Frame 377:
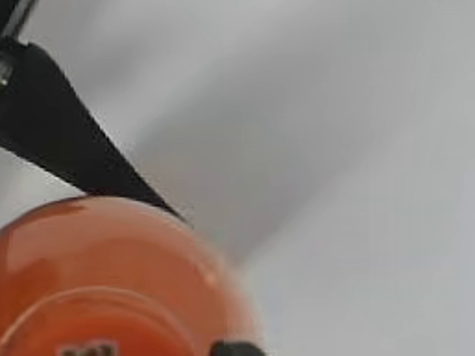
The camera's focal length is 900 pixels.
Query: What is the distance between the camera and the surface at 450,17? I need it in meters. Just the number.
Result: 0.358
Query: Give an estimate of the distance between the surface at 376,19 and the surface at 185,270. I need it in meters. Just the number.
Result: 0.232
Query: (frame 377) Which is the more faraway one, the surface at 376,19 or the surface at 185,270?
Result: surface at 376,19
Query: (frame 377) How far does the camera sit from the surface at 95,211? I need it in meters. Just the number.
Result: 0.157
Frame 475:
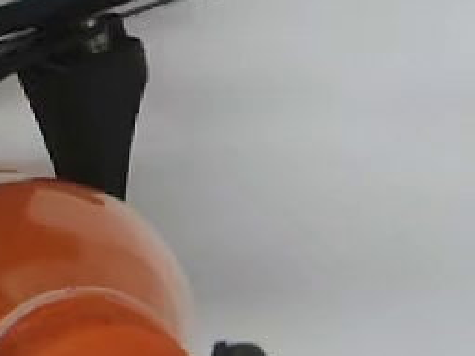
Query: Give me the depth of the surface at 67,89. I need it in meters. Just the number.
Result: 0.223
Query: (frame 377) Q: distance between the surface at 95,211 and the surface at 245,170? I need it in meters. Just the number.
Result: 0.191
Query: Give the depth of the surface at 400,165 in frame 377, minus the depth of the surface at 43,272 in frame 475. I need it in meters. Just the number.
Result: 0.215
